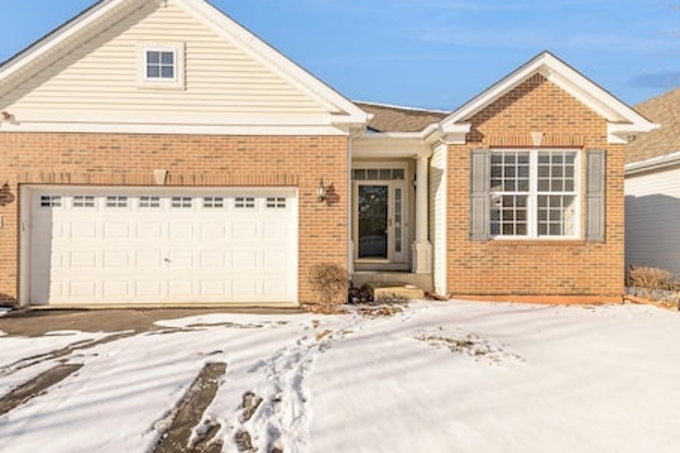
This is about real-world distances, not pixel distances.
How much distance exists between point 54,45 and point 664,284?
1444 centimetres

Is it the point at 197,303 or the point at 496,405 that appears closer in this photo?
the point at 496,405

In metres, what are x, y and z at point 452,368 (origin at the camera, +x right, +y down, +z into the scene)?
(1.25, 1.60, 5.47)

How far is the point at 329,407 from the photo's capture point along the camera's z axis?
421cm

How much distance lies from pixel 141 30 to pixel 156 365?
7.11 m

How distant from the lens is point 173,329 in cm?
730

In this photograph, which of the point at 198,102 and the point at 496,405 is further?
the point at 198,102

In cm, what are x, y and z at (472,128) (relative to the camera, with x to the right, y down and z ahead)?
(281, -212, 1053)

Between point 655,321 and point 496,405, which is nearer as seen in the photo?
point 496,405

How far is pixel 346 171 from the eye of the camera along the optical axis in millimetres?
9732

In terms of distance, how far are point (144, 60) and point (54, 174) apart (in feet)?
9.51

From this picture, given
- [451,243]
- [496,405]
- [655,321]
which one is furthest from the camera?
[451,243]

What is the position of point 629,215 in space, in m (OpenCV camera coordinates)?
(8.90, -0.34, 15.58)

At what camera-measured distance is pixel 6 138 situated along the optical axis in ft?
28.8

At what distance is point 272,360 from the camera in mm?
5654

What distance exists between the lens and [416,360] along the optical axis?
5.75m

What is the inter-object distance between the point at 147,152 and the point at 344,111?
4.03 metres

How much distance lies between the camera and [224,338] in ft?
22.1

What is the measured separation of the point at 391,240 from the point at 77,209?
781cm

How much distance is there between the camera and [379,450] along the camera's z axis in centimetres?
344

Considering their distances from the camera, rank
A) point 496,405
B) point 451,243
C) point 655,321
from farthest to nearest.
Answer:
point 451,243
point 655,321
point 496,405

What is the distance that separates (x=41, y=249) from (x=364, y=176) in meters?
8.00

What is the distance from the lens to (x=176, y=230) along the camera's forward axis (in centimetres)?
935
